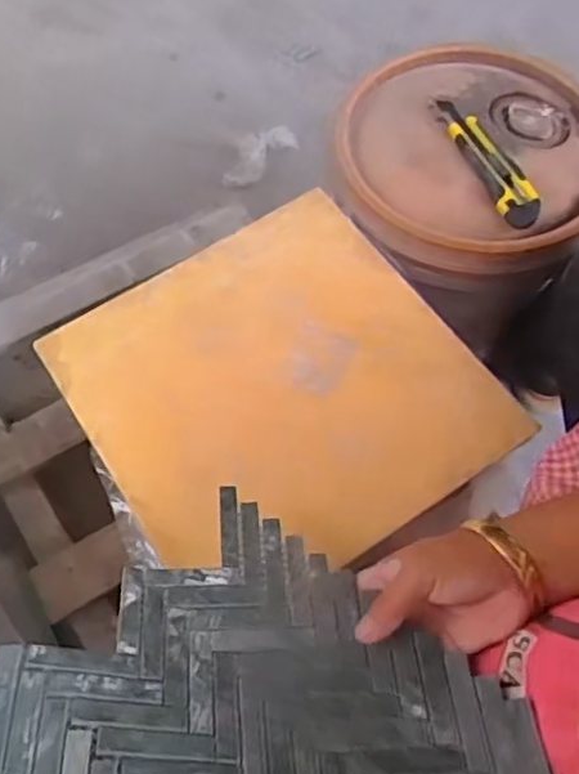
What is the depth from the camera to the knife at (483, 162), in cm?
74.5
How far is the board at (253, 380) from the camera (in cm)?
66.3
